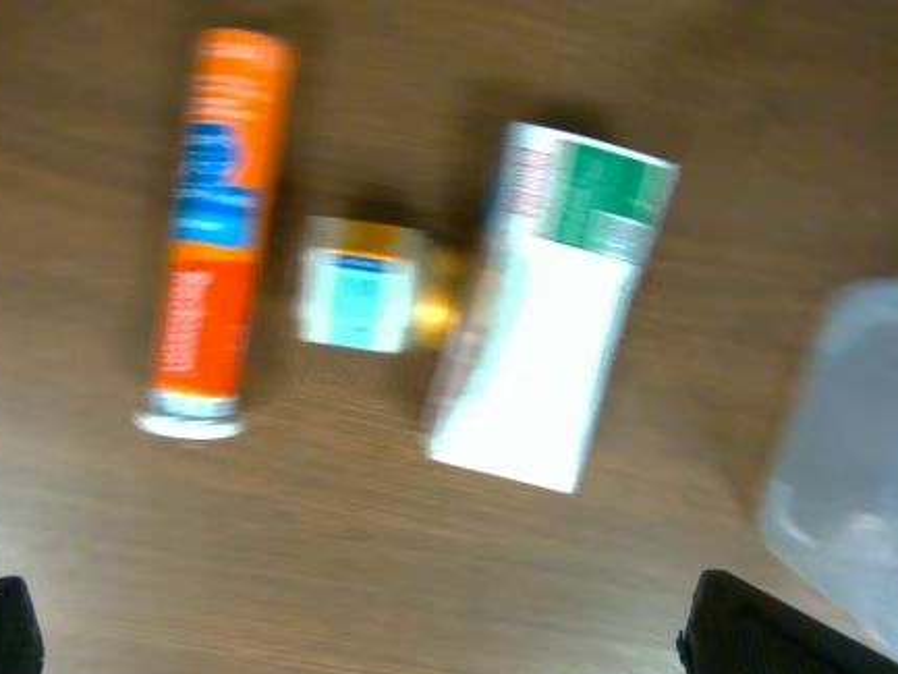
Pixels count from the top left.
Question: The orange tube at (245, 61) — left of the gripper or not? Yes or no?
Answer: yes

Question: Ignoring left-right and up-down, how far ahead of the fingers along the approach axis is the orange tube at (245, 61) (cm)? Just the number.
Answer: 17.2

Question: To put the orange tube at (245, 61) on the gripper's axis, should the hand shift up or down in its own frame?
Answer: up

